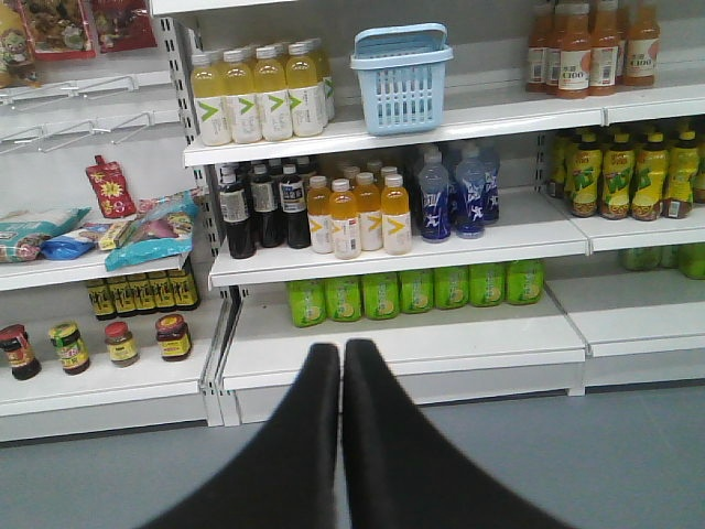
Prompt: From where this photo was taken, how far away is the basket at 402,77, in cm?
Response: 106.1 centimetres

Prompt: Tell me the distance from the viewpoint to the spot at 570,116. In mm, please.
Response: 1139 millimetres

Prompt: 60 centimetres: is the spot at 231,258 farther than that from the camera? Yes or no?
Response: Yes

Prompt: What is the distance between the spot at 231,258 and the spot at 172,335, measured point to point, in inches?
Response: 9.8 inches

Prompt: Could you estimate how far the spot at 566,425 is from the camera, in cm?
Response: 127.7 centimetres

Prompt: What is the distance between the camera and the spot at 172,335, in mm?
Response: 1378 millimetres

